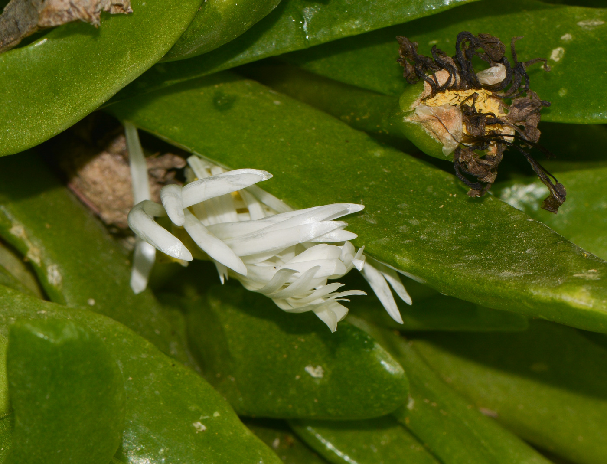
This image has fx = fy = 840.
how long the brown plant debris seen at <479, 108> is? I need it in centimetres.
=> 2.1 centimetres
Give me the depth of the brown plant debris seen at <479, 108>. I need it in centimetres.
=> 7.4 centimetres
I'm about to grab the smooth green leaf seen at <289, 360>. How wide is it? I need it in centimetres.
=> 1.1 centimetres
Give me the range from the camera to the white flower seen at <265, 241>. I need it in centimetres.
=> 7.4 centimetres
